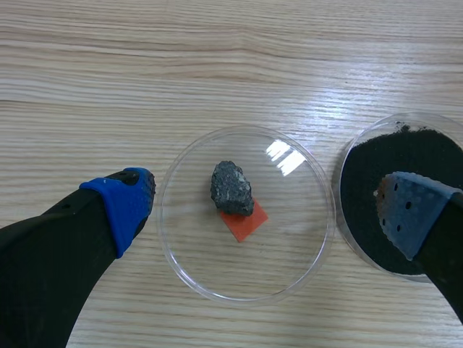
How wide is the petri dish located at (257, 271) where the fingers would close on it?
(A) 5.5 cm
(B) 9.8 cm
(B)
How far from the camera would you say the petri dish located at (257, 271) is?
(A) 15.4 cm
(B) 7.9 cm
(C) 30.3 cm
(A)
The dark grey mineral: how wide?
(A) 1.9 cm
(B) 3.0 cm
(A)
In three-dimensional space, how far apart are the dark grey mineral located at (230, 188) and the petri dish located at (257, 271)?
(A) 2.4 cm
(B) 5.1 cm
(B)
